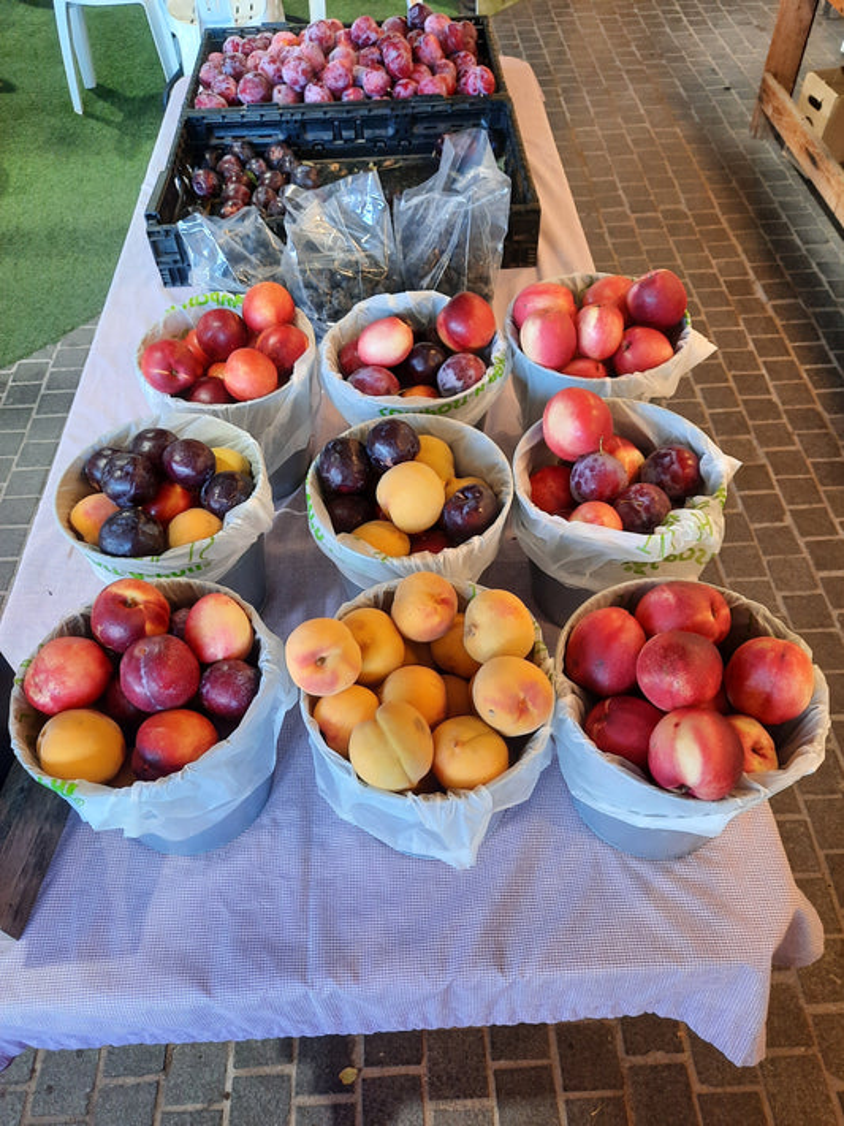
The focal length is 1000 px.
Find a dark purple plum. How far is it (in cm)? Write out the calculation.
Location: (132, 534)
Opposite edges: (100, 532), (165, 537)
Size in pixels = √((165 - 100)² + (537 - 532)²) = 65 px
Physical size ≈ 5.9 cm
Distance from the camera = focal length · physical size / size in pixels = 1000 · 5.9 / 65 = 90.8 cm
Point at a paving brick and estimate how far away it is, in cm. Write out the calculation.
Location: (456, 1065)
Opposite edges: (453, 1028), (461, 1098)
Size in pixels = √((461 - 453)² + (1098 - 1028)²) = 70 px
Physical size ≈ 8.2 cm
Distance from the camera = focal length · physical size / size in pixels = 1000 · 8.2 / 70 = 117.1 cm
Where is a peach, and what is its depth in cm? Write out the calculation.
Location: (695, 753)
Opposite edges: (653, 730), (738, 778)
Size in pixels = √((738 - 653)² + (778 - 730)²) = 98 px
Physical size ≈ 7.5 cm
Distance from the camera = focal length · physical size / size in pixels = 1000 · 7.5 / 98 = 76.5 cm
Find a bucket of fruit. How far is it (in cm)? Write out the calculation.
Location: (425, 711)
Opposite edges: (406, 578), (453, 867)
Size in pixels = √((453 - 406)² + (867 - 578)²) = 293 px
Physical size ≈ 23.6 cm
Distance from the camera = focal length · physical size / size in pixels = 1000 · 23.6 / 293 = 80.5 cm
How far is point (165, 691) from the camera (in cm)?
81.6
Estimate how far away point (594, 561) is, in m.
0.944
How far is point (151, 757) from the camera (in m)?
0.799
